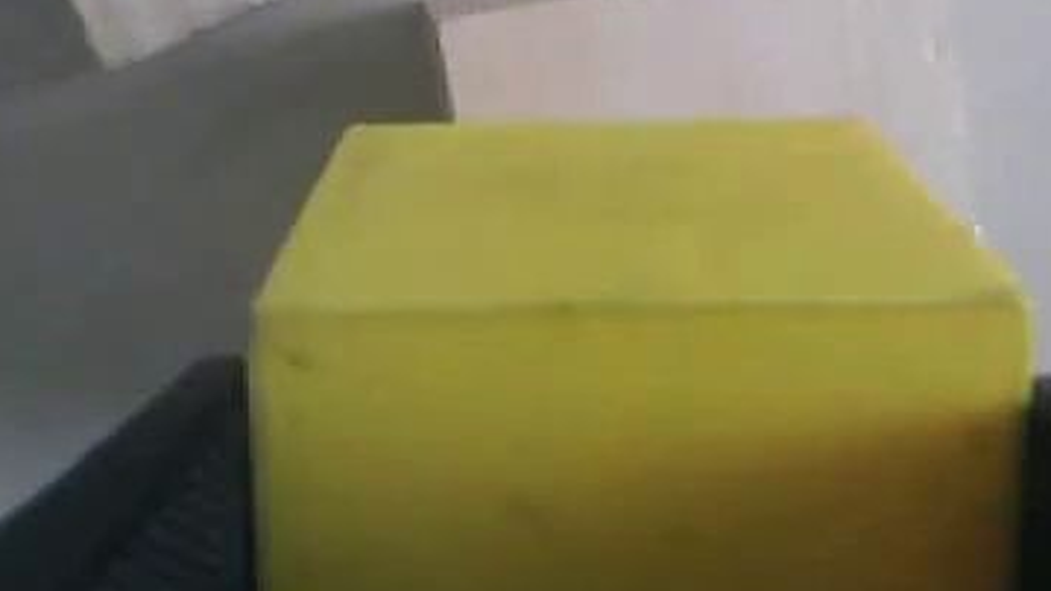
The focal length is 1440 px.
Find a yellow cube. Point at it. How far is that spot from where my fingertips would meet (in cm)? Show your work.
Where the fingertips would meet: pixel (661, 473), depth ≈ 12.0 cm
Yellow cube: pixel (636, 411), depth ≈ 11.0 cm
Forward = object depth - fingertip depth = 11.0 - 12.0 = -1.0 cm
Right of the fingertips ≈ -0.2 cm
Down from the fingertips ≈ -0.7 cm
Straight-line distance = √(forward² + right² + down²) = √((-1.0)² + (-0.2)² + (-0.7)²) = 1.2 cm
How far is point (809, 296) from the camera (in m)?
0.110
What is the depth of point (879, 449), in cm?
11.1
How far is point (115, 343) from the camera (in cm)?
28.3
